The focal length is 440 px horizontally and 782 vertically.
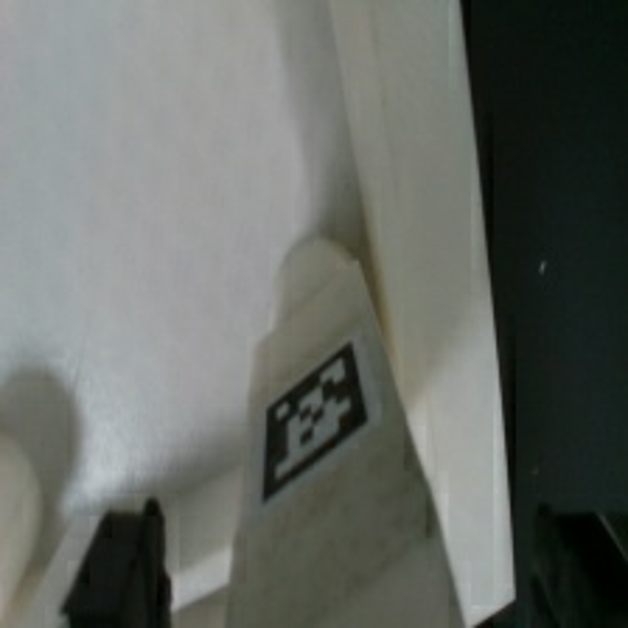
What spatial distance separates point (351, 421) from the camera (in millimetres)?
76

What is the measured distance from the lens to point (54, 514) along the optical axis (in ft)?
0.485

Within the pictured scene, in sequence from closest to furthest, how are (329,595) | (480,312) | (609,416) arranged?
(329,595), (480,312), (609,416)

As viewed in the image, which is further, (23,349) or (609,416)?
(609,416)

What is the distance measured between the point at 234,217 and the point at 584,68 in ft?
0.368

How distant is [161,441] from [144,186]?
47mm

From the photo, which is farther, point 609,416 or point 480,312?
point 609,416

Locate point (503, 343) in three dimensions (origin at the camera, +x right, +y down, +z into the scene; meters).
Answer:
(0.064, 0.007, 0.154)

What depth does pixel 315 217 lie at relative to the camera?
137 mm

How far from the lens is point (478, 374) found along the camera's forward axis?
12.3 centimetres

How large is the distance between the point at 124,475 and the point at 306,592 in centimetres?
10.8

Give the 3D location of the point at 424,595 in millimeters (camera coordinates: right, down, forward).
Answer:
(13, 20, 54)

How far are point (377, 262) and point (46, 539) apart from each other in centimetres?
12.2

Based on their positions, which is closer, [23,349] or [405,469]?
[405,469]

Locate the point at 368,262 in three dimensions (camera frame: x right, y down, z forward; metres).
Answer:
(0.016, -0.008, 0.140)

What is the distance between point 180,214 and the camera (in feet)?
0.436

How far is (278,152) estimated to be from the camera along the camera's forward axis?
13.2 cm

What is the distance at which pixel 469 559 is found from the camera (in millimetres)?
136

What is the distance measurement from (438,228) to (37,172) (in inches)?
4.44

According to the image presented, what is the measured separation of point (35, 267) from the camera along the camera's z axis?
13.2 cm

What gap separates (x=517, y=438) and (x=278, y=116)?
10.7cm

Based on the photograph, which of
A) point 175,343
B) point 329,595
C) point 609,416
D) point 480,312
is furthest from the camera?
point 609,416

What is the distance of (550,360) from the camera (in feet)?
0.516
